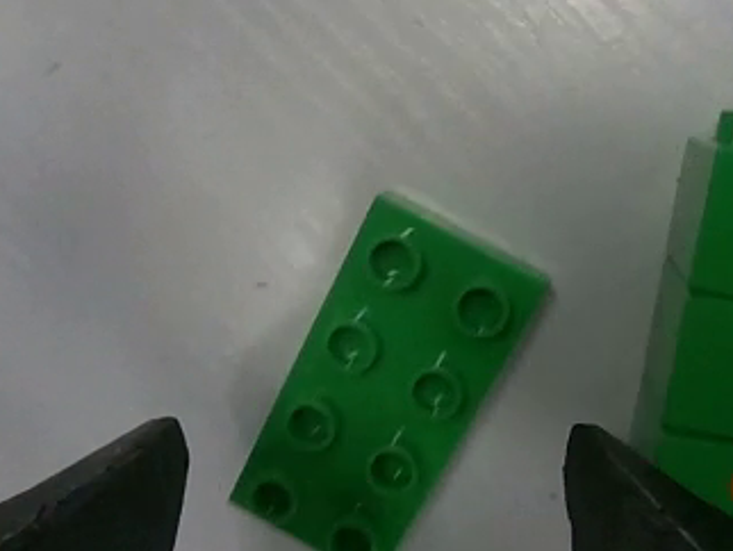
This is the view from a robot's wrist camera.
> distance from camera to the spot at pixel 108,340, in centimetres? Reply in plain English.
The estimated depth of the spot at pixel 108,340 from the camera is 17.0 cm.
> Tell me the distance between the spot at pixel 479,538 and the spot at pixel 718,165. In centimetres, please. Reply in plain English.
Taking depth into account, the spot at pixel 479,538 and the spot at pixel 718,165 are 8.2 cm apart.
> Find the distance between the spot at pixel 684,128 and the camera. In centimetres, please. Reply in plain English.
Looking through the camera, the spot at pixel 684,128 is about 14.0 cm away.
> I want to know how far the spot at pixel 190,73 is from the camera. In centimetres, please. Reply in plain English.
From the viewpoint of this photo, the spot at pixel 190,73 is 15.6 cm away.
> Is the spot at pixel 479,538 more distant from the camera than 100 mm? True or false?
true
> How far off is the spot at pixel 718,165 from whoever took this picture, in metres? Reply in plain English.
The spot at pixel 718,165 is at a depth of 0.114 m.
